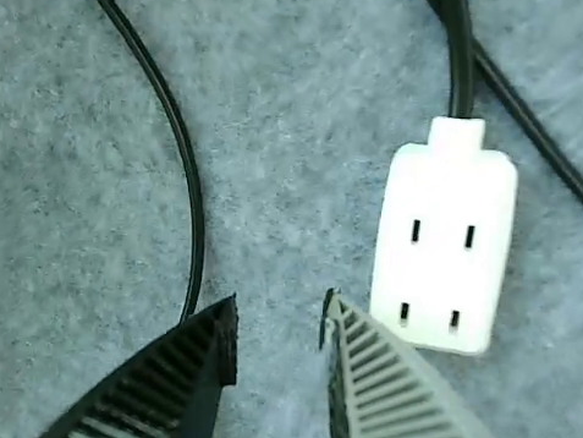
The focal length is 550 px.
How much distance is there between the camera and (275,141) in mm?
154

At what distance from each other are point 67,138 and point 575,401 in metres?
0.168

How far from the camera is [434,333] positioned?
132 mm

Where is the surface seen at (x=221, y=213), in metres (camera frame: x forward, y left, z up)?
(0.164, 0.021, 0.002)

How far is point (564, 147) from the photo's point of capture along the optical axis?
0.454 ft

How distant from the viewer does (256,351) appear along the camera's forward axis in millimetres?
176

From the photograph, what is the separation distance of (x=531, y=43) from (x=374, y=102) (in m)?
0.038

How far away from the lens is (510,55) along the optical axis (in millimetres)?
135

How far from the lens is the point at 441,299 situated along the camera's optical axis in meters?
0.130

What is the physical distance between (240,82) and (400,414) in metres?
0.097

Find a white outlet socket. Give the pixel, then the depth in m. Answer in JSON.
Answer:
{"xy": [444, 246], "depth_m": 0.127}

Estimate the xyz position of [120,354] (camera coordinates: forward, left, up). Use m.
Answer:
(0.189, 0.060, -0.047)

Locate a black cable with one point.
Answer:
[186, 151]

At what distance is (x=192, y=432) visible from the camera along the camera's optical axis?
0.322ft

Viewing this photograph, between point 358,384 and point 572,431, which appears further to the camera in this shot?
point 572,431

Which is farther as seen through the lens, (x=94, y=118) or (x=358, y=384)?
(x=94, y=118)

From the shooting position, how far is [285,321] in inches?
6.71

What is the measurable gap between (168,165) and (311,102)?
0.155ft
